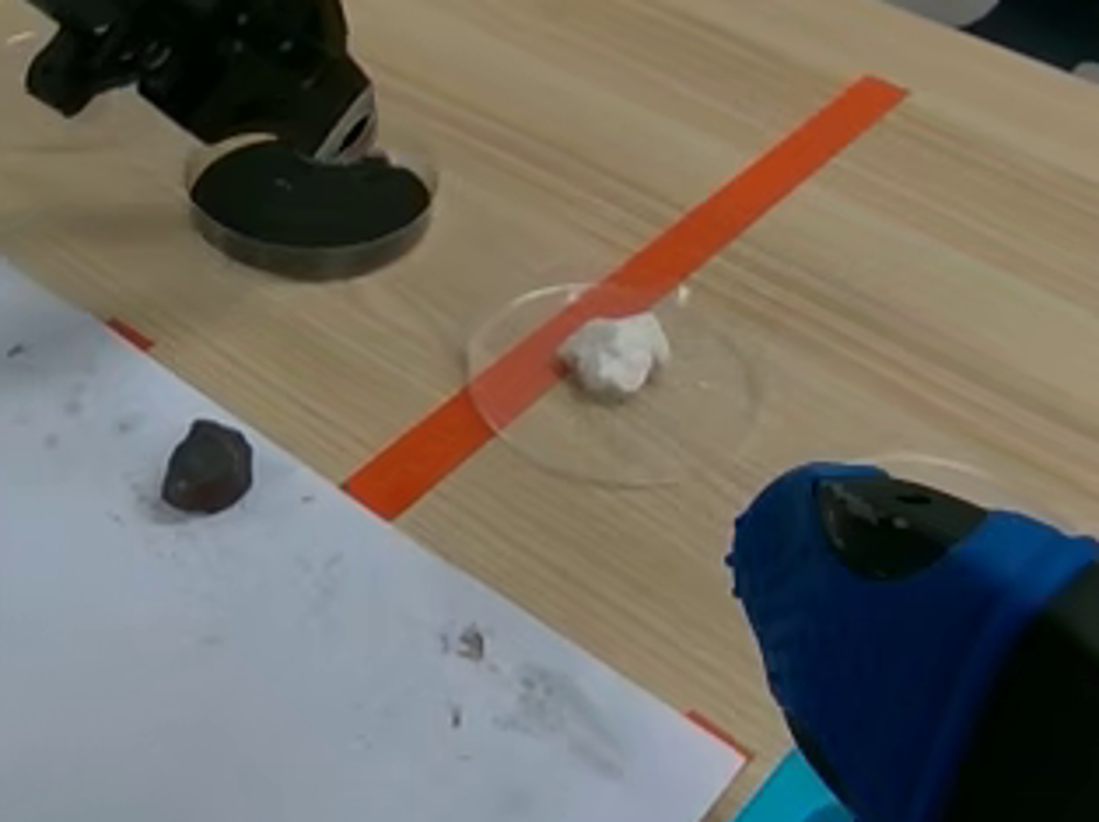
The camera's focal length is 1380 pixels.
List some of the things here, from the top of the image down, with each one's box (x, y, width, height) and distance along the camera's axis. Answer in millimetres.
1. petri dish with black material: [186, 140, 255, 143], 486 mm
2. clear petri dish: [466, 280, 294, 210], 430 mm
3. white clay lump: [560, 311, 112, 91], 426 mm

